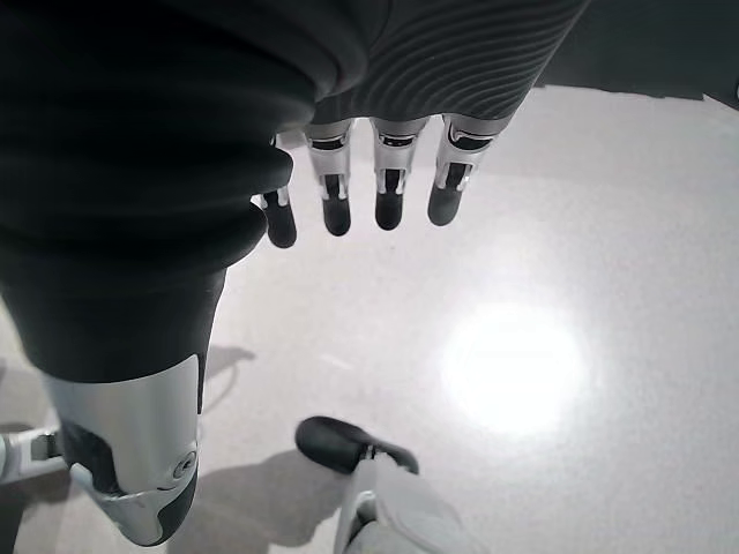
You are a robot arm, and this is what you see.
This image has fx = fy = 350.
camera-to-point at (522, 161) distance - 60 centimetres
camera-to-point at (659, 87) distance - 60 centimetres
camera-to-point at (513, 321) distance - 55 centimetres
